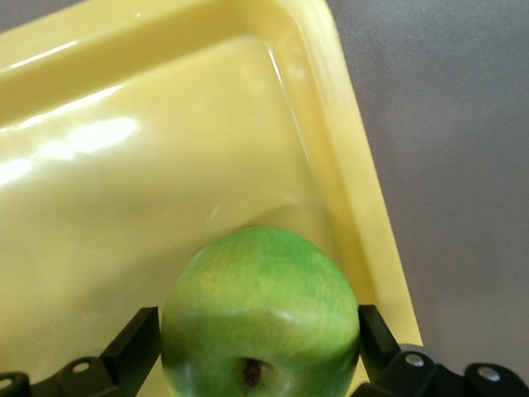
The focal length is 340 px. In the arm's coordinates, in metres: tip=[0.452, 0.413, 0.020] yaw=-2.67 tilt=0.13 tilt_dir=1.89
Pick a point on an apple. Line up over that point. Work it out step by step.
Apple: pixel (260, 315)
Spot straight below the gripper: (259, 312)
Offset right in the picture: about 0.005 m
Offset up in the picture: about 0.029 m
Picture right, in the arm's axes = (cos(yaw), sin(yaw)) = (cos(-2.67), sin(-2.67)) = (-0.891, -0.454)
Picture up, in the arm's axes = (-sin(yaw), cos(yaw)) = (0.454, -0.891)
Move = offset right * picture right + offset up * picture up = 0.005 * (-0.891, -0.454) + 0.029 * (0.454, -0.891) = (0.009, -0.028) m
New position = tip + move = (0.452, 0.413) + (0.009, -0.028) = (0.461, 0.385) m
Length of the move = sqrt(0.009^2 + (-0.028)^2) = 0.029 m
Lined up to begin with (within 0.02 m)? 0.029 >= 0.02, so no
